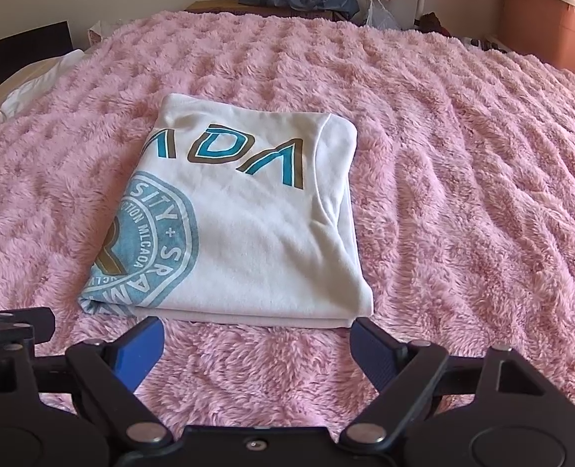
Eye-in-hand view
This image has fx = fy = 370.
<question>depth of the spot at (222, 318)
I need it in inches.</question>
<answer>7.8 in.</answer>
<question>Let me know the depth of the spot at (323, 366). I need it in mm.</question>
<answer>189 mm.</answer>
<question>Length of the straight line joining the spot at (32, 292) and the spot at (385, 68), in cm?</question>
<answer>64.8 cm.</answer>
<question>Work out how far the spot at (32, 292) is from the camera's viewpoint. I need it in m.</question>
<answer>0.199 m.</answer>
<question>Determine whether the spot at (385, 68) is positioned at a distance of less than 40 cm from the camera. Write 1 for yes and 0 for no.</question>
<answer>0</answer>
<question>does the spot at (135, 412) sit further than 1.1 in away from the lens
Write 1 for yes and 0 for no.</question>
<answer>1</answer>
